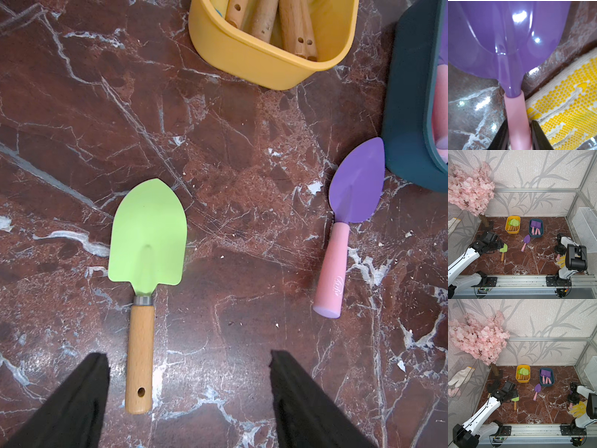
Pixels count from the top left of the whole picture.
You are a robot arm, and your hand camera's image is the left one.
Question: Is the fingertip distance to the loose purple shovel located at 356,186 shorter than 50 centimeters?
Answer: yes

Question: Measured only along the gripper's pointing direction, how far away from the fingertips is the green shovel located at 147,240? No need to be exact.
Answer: I'd say 6 inches.

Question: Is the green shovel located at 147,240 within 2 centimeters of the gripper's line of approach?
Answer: no

